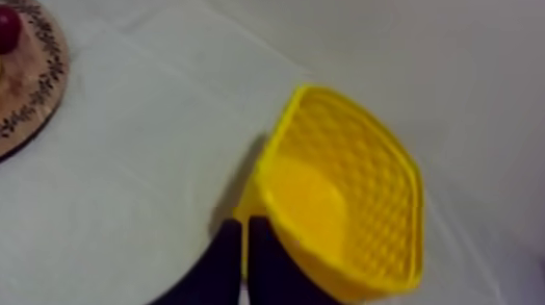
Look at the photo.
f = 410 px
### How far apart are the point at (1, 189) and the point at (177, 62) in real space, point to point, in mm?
It's about 283 millimeters.

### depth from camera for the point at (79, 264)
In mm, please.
Roughly 293 millimeters.

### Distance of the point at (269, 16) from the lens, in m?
Approximately 0.616 meters.

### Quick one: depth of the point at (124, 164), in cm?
The point at (124, 164) sits about 37.4 centimeters away.

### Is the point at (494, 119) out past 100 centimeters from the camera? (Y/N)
N.

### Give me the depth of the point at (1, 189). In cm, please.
About 28.9 centimeters.

